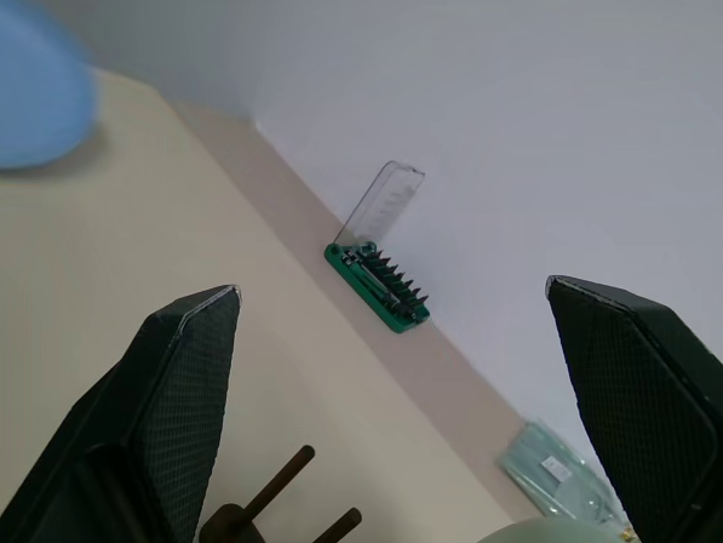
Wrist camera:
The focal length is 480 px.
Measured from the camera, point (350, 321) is 0.561 m away.
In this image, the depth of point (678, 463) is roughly 0.064 m.
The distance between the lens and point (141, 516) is 0.062 m.
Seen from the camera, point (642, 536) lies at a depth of 0.073 m.
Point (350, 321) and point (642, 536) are 0.492 m apart.
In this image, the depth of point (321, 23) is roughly 0.790 m.
